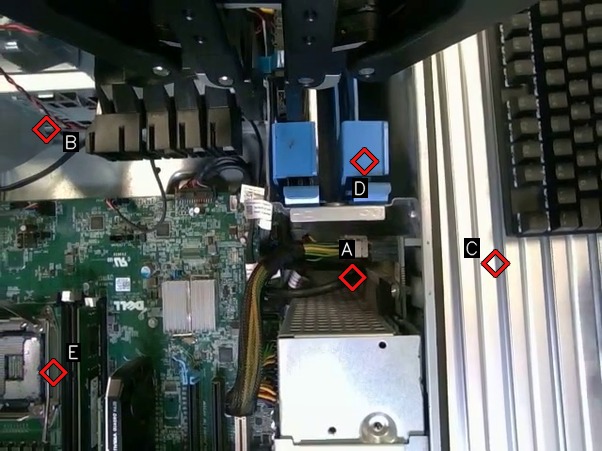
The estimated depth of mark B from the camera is 29.4 centimetres.
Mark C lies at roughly 32.9 centimetres from the camera.
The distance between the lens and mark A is 23.5 centimetres.
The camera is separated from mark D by 17.5 centimetres.
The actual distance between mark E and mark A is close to 27.2 centimetres.
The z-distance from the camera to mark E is 31.1 centimetres.
